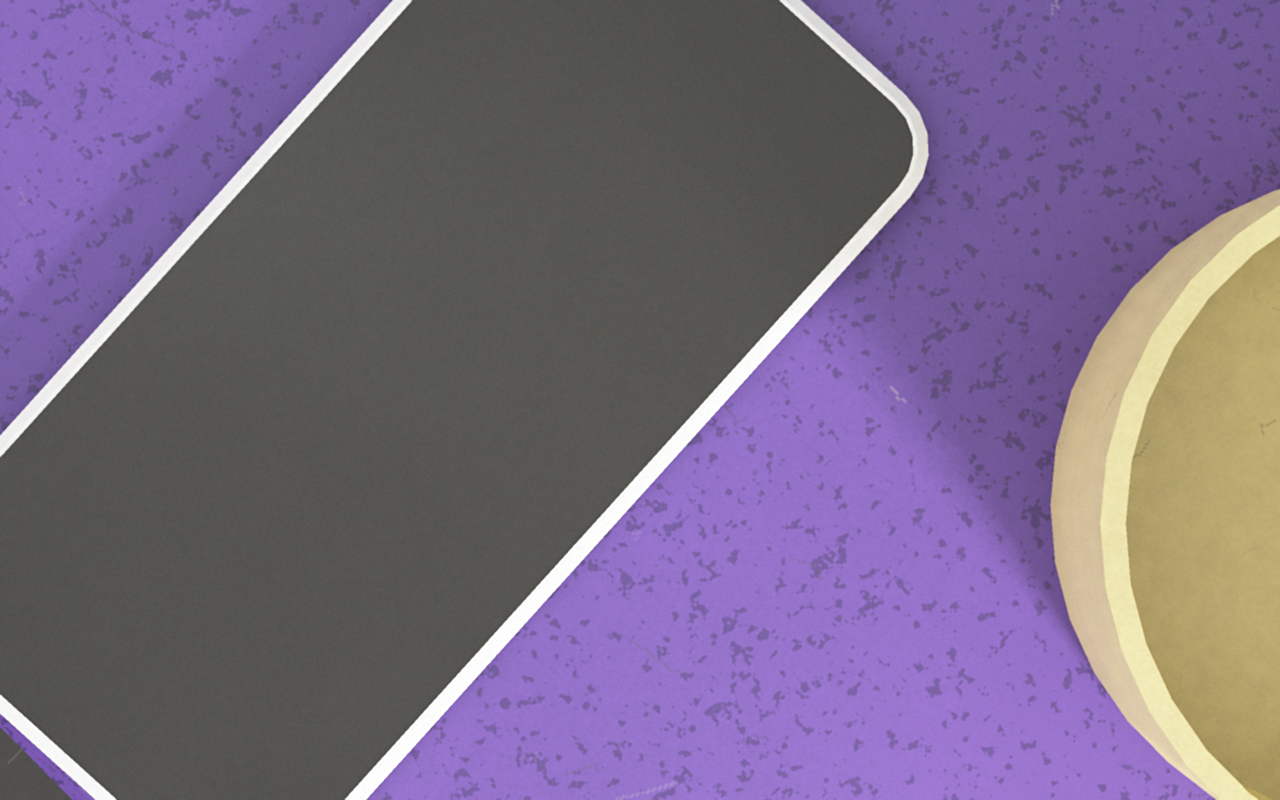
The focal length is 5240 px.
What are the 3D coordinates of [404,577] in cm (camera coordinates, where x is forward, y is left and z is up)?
(69.8, 3.1, -2.4)

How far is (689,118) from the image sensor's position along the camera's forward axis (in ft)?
2.29

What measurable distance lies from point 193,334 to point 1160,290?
0.13 m

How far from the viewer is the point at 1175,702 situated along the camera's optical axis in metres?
0.70

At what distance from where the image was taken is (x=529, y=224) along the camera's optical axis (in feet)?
2.29

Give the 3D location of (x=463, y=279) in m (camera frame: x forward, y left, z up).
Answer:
(0.698, 0.024, 0.016)

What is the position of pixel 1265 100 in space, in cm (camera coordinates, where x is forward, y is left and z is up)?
(70.6, -8.4, 4.0)

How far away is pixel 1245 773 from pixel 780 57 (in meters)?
0.11

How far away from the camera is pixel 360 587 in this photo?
698 millimetres

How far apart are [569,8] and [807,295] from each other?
0.05 meters

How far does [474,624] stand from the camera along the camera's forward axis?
69.8 cm

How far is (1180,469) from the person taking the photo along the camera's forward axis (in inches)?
27.64

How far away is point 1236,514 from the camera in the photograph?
702mm

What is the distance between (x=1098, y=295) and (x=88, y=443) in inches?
5.40

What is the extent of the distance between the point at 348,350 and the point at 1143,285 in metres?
0.11

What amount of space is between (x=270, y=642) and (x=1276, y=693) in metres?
0.14

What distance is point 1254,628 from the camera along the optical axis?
2.304ft

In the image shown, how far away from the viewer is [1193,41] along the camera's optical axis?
2.315ft
